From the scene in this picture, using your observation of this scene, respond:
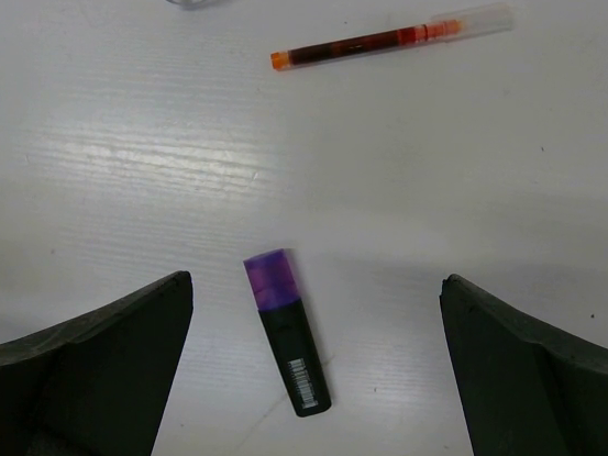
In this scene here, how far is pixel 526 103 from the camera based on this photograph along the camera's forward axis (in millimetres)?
247

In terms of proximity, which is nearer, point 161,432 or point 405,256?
point 405,256

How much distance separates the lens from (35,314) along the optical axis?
0.292 m

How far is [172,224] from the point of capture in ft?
0.908

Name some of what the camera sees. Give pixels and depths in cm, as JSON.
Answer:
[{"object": "thin red pen", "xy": [366, 42], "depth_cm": 24.9}]

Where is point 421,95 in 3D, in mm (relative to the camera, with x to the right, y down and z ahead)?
(70, -80, 254)

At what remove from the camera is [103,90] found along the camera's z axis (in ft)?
0.901

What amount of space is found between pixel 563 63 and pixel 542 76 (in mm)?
14

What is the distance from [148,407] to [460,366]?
0.289 feet

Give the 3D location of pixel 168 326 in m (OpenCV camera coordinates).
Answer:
(-0.040, 0.030, 0.132)

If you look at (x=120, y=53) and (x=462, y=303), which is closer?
(x=462, y=303)

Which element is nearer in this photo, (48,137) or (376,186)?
(376,186)

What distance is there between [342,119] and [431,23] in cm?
7.6

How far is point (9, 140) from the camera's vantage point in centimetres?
28.4

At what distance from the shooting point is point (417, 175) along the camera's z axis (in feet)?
0.845

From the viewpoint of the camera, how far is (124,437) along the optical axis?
0.346ft

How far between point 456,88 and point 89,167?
232 millimetres

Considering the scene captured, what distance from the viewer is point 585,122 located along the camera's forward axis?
0.244 meters
